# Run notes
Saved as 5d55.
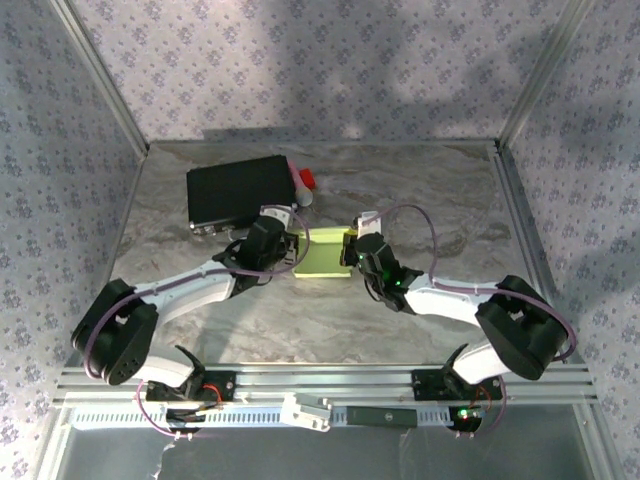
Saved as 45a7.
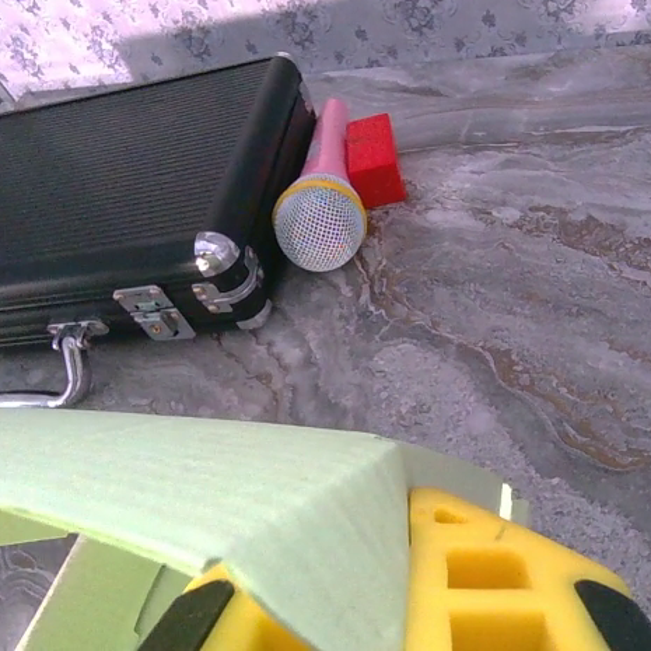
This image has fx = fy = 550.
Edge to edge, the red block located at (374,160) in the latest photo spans 1.2 in.
